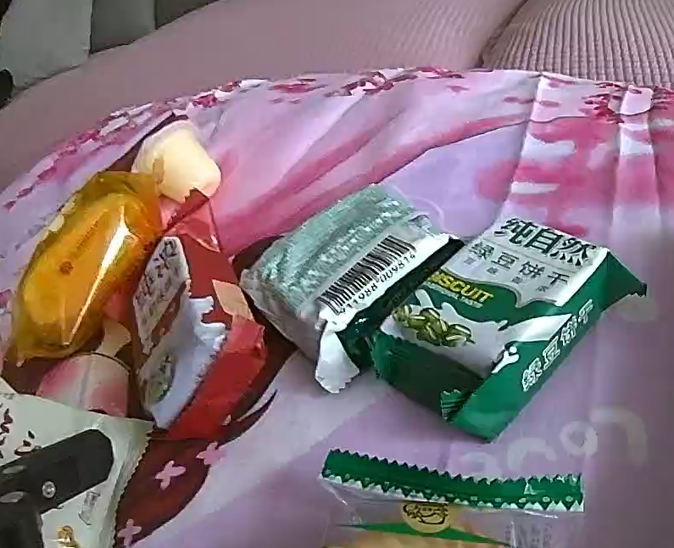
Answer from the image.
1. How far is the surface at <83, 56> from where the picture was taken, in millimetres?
1041 mm
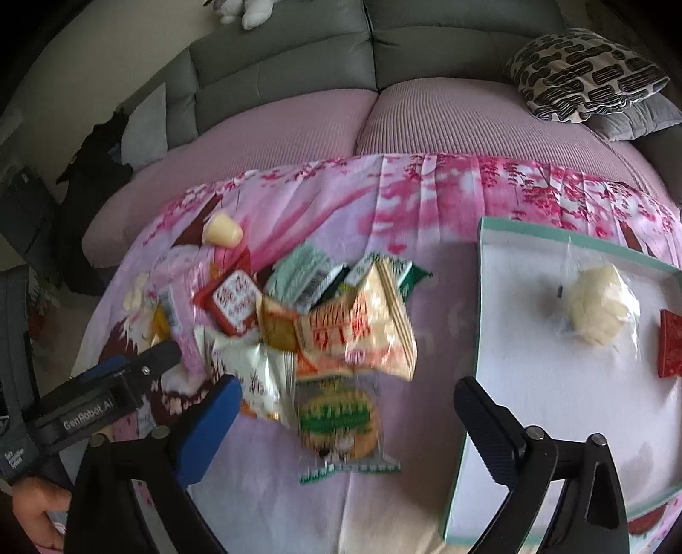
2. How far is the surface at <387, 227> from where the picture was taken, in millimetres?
241 mm
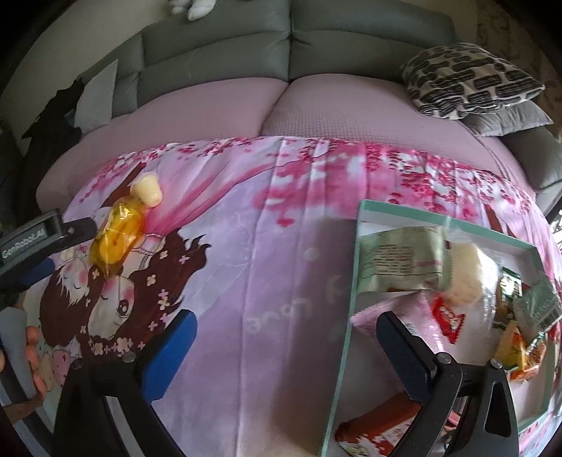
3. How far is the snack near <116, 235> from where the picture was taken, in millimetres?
190 mm
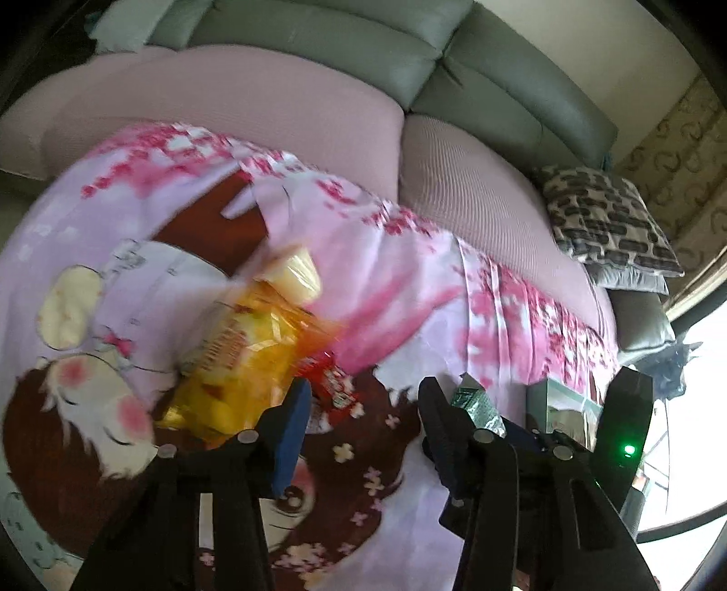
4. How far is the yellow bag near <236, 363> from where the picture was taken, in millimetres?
122 mm
